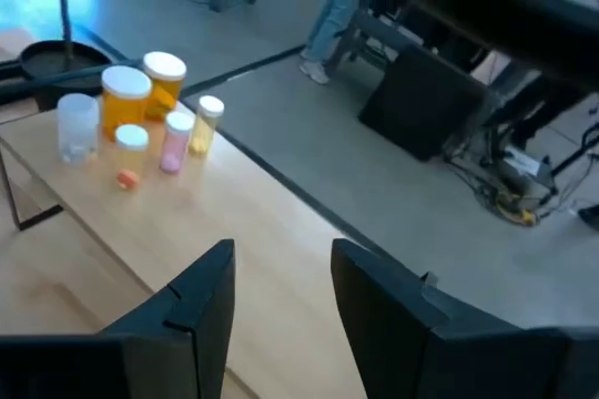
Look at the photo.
From the camera's viewpoint, on which side of the pale yellow bottle at <211, 109> is the white bottle at <78, 106> not located: left or right?
a: left
b: right
b

When swapping the white bottle at <78, 106> and the pale yellow bottle at <211, 109>, which object travels toward the left of the frame: the pale yellow bottle at <211, 109> or the white bottle at <78, 106>?
a: the white bottle
b: the pale yellow bottle
b

The white cap at <124, 81> lands on which side, right or left, if the image is flipped side-to-side?
a: left
b: right
b

